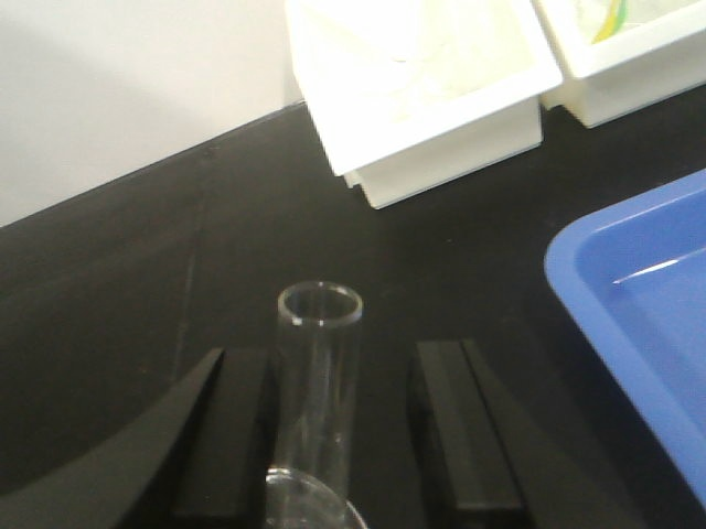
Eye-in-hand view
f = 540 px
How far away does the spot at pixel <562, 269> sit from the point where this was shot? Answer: 26.1 centimetres from the camera.
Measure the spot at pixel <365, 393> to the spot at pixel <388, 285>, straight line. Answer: Around 7.8 centimetres.
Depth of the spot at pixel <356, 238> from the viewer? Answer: Roughly 39.1 centimetres from the viewpoint.
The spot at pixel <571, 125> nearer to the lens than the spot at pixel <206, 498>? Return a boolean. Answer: False
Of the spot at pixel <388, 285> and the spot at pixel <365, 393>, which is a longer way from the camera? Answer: I'd go with the spot at pixel <388, 285>.
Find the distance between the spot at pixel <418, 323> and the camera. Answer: Approximately 31.1 centimetres.
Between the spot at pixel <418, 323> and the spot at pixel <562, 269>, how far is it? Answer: About 8.6 centimetres.
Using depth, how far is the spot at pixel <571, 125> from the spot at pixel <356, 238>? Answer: About 17.5 centimetres.
